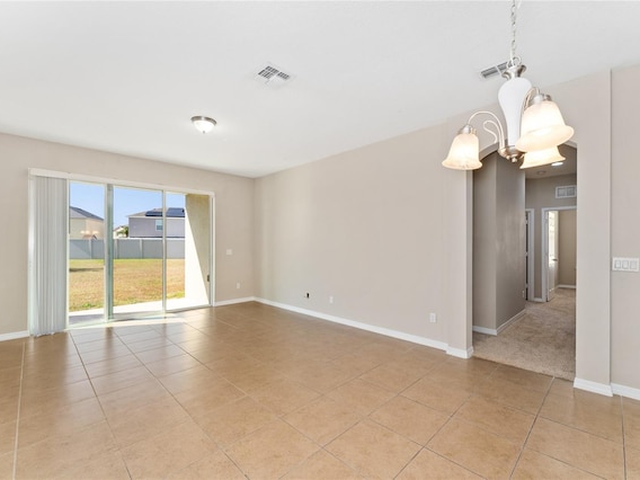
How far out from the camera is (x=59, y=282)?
467cm

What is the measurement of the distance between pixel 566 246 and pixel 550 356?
23.9 ft

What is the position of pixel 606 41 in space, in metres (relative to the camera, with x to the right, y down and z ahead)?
(2.25, -1.56, 2.24)

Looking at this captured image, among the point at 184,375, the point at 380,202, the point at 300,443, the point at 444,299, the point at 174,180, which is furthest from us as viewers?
the point at 174,180

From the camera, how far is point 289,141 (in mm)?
4582

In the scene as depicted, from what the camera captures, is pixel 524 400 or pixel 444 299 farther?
pixel 444 299

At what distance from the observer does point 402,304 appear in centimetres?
426

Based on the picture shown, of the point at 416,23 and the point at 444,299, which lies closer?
the point at 416,23

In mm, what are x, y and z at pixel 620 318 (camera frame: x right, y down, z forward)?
(2766, 721, 2622)

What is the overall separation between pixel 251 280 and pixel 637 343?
21.3 ft

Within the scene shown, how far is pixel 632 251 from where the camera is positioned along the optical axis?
101 inches

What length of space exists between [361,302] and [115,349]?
3.55m

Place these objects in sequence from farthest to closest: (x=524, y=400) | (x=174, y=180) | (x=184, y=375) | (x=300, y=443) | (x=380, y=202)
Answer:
1. (x=174, y=180)
2. (x=380, y=202)
3. (x=184, y=375)
4. (x=524, y=400)
5. (x=300, y=443)

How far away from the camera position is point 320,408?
8.19ft

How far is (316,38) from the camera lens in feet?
7.38

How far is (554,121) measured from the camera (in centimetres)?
130

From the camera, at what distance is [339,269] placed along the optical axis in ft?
17.1

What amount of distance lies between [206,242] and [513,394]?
5.97 m

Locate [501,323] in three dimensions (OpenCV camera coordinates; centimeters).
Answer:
(298, 137, 469)

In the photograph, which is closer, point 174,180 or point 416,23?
point 416,23

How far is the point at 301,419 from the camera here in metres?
2.34

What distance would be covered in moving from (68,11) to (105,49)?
0.37m

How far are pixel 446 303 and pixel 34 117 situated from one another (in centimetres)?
575
